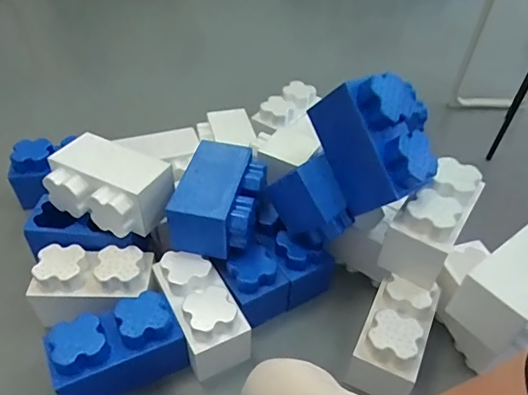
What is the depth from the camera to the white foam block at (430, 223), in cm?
115.7
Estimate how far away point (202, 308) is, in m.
1.096
